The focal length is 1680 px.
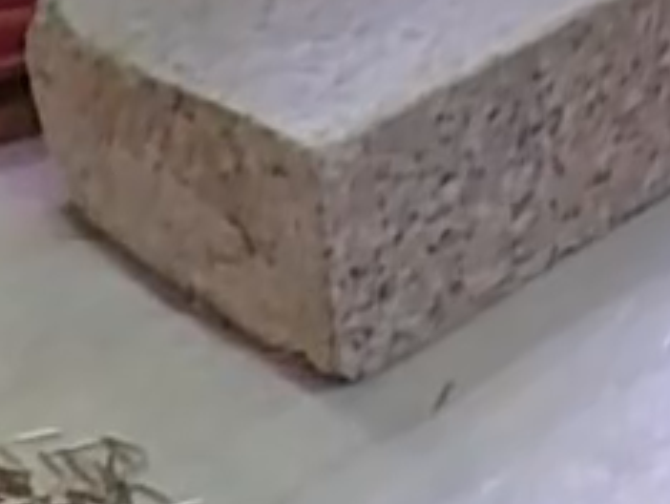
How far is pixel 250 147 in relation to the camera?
43.2 centimetres

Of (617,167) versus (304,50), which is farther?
(617,167)

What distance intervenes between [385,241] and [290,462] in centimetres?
6.3

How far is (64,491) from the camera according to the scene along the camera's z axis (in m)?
0.43

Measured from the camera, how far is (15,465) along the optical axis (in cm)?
44.4

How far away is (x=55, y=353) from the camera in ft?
1.60

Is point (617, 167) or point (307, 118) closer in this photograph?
point (307, 118)

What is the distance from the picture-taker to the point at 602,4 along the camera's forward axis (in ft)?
1.52

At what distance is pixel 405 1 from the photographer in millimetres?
468

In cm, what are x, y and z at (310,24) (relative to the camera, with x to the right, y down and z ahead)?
(-0.7, -6.2, 45.8)

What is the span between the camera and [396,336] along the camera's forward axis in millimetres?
461

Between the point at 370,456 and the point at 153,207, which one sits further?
the point at 153,207

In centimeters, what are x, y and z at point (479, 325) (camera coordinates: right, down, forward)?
(4.1, 2.1, 47.3)

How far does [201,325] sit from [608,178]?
0.419 feet

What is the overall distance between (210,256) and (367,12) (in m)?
0.08

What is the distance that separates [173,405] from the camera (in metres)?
0.46

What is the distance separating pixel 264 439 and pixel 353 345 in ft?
0.12

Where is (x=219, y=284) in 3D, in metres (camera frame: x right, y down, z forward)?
(-0.034, 0.010, 0.487)

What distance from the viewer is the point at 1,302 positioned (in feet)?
1.67

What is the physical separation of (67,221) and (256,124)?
12.9 cm

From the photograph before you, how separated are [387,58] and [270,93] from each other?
36 millimetres
